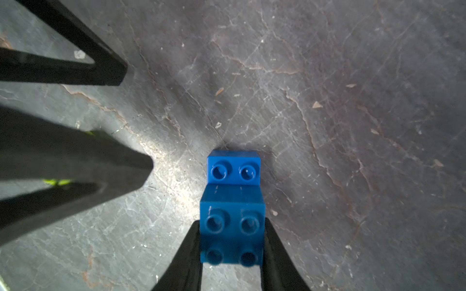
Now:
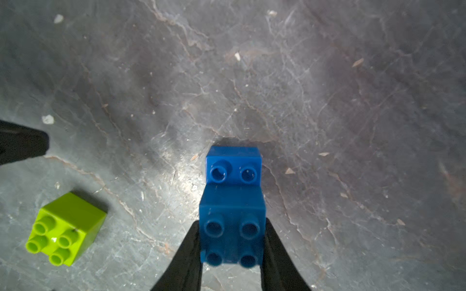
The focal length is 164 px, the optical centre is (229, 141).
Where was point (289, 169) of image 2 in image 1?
[316, 102]
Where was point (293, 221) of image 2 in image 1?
[322, 163]
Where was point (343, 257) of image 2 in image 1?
[379, 207]
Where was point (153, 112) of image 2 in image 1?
[183, 44]
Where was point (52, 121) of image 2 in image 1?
[83, 56]
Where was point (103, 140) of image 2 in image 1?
[131, 74]
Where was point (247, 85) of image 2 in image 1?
[273, 17]
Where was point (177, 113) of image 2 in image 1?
[205, 45]
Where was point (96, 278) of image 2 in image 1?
[103, 239]
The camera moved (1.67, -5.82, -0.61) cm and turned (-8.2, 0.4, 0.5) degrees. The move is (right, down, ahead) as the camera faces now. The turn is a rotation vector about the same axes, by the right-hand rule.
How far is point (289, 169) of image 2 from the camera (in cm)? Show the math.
Match in image 1: (316, 102)
Lens distortion: small
Without the rotation = (316, 102) rotated by (8.2, -0.4, -0.5) degrees = (318, 76)
Parallax in y = 76 - 169 = -93 px
Pixels from centre = 76 - 141 = -65 px
Depth = (focal length * move down - pixels from centre * move ahead) / parallax = (164 * (-5.82) - (-65) * (-0.61)) / (-93) = (-954.48 - 39.65) / (-93) = -994.13 / (-93) = 10.7 cm
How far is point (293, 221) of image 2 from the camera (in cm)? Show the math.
Match in image 1: (322, 163)
Lens distortion: small, but non-square pixels can throw off triangulation
Depth by eye ≈ 12.1 cm
